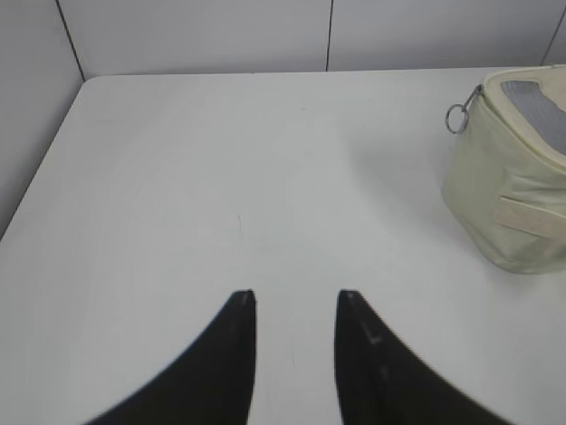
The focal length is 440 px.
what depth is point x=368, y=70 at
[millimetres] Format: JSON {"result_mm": 733}
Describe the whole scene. A mostly empty white surface fills the view, with pale grey panels behind it and to the left. At the right edge, partly cut off, is a beige fabric item with a dark grey area on top and a small loop at its corner. Two blurry black gripper fingers reach in from the bottom.
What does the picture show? A beige fabric item that looks like a pouch sits at the right edge of a plain white surface, with two dark gripper fingers at the bottom.
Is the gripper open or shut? Open
